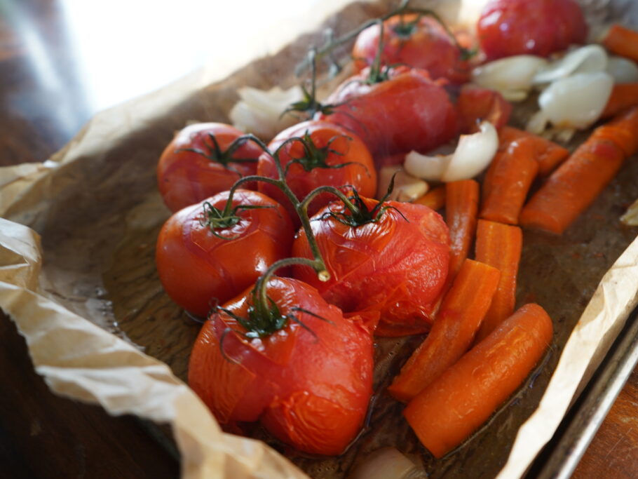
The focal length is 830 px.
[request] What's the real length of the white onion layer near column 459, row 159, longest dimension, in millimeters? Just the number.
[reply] 45
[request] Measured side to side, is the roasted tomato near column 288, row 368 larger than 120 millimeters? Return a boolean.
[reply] false
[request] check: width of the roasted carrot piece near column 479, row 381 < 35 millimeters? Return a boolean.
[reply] true
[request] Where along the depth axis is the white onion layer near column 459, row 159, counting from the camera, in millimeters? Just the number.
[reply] 393
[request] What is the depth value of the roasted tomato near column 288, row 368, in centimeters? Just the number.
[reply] 28.3
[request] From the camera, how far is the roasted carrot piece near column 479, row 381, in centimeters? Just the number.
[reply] 30.5
